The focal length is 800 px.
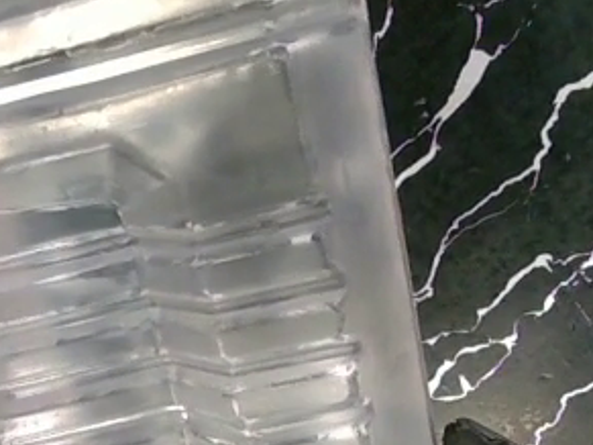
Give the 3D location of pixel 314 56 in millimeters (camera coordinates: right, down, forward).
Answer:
(2, -22, 111)

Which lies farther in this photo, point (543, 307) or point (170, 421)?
point (543, 307)

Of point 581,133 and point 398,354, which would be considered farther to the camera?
point 581,133

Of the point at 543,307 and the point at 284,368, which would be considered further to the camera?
the point at 543,307

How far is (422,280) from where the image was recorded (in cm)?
20.0

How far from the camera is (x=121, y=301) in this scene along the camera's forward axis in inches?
4.59

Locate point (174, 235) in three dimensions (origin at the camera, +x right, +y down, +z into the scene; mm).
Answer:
(-18, 2, 114)

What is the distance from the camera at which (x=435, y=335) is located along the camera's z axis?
0.667 ft

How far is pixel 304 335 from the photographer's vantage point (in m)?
0.118

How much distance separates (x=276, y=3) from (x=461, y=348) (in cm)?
12.2

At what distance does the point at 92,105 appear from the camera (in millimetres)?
108

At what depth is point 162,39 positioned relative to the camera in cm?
10.6

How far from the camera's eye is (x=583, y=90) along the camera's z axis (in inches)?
7.47

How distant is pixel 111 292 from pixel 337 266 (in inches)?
1.32

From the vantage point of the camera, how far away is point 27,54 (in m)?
0.106

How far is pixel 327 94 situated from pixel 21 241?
4.9 cm

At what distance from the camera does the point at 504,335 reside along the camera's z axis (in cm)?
20.4

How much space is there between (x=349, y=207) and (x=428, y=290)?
0.293 feet

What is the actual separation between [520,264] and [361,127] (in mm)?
98

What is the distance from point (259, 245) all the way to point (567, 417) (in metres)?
0.131

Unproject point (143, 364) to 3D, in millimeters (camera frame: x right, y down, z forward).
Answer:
(-23, 22, 118)
